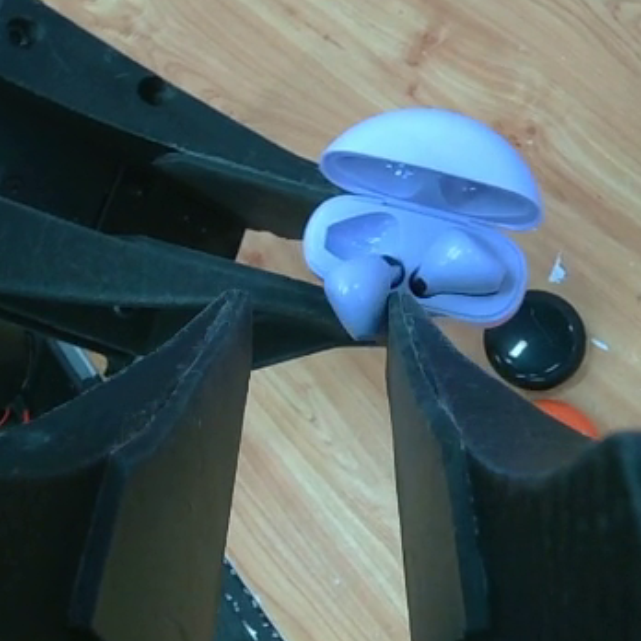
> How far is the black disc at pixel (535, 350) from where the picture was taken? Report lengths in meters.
The depth is 0.341 meters.
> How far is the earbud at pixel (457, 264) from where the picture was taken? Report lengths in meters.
The depth is 0.144 meters.
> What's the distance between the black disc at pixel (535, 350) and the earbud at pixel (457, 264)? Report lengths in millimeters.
About 214 millimeters apart.
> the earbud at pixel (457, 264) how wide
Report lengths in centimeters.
Roughly 1.6 centimeters.
